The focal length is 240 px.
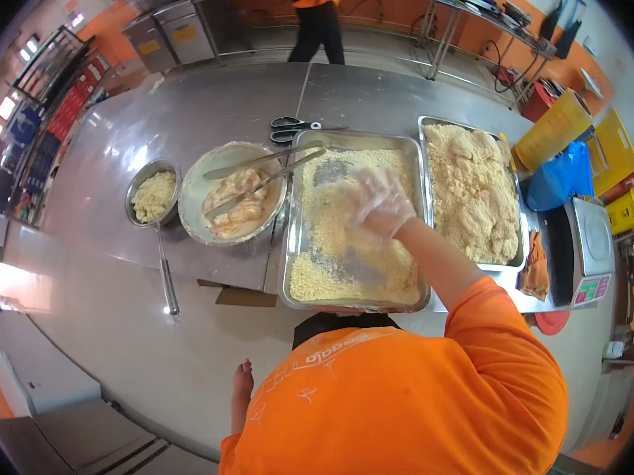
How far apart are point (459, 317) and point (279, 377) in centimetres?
24.7

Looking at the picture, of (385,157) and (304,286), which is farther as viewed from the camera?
(385,157)

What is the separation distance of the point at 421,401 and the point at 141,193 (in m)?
0.664

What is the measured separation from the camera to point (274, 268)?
1.603ft

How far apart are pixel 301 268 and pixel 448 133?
464mm

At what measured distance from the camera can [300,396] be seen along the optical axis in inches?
8.18

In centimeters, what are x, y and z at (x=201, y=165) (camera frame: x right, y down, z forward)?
(-25.7, -16.1, 48.3)

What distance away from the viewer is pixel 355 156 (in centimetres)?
53.7

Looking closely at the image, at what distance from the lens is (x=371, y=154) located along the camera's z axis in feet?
1.763

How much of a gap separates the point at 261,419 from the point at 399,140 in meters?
0.586

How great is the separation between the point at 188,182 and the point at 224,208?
11.0 centimetres

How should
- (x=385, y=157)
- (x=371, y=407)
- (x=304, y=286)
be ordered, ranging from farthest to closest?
(x=385, y=157)
(x=304, y=286)
(x=371, y=407)

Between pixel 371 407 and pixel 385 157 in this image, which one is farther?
pixel 385 157

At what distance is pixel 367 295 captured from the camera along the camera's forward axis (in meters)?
0.456

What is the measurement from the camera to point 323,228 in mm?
486

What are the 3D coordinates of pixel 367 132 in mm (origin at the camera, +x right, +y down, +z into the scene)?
(117, -244, 520)

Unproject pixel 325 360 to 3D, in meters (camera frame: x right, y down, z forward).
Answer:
(0.010, 0.136, 0.245)

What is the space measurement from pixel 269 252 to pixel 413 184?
0.346 m

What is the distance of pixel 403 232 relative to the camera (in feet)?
1.298

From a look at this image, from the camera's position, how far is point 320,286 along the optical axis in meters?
0.459

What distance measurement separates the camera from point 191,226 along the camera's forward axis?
1.459 ft

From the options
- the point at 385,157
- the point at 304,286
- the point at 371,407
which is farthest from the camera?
the point at 385,157
